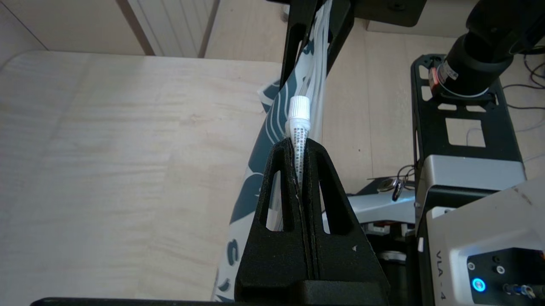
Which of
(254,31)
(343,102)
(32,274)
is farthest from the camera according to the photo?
(254,31)

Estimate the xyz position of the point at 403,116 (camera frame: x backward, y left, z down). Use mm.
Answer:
(-1176, -560, -167)

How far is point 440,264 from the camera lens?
36.8 cm

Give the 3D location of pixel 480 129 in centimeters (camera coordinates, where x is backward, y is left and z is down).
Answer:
(-47.6, -36.2, -4.5)

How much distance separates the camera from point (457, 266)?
0.343 metres

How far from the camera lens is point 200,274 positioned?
0.228m

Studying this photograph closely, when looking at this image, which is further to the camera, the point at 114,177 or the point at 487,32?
the point at 487,32

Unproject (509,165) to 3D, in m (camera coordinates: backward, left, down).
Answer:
(-0.429, -0.372, 0.015)

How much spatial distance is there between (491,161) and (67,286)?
0.563 metres

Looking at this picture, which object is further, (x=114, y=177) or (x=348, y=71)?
(x=348, y=71)

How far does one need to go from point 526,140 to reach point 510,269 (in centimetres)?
110.3

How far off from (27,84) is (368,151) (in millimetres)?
1030

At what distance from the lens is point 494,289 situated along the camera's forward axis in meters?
0.378

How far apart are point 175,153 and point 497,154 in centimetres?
48.9

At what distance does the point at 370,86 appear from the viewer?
1.234 m

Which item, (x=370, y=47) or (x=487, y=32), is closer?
(x=487, y=32)

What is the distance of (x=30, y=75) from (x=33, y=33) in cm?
4.9

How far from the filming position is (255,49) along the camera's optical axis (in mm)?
1406

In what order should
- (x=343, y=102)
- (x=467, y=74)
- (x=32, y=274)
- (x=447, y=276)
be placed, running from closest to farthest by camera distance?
(x=32, y=274)
(x=447, y=276)
(x=467, y=74)
(x=343, y=102)

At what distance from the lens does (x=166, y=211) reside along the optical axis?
252mm

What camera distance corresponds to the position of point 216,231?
0.243 m

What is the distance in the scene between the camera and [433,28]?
52.04 inches

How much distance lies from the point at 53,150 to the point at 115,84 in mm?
96
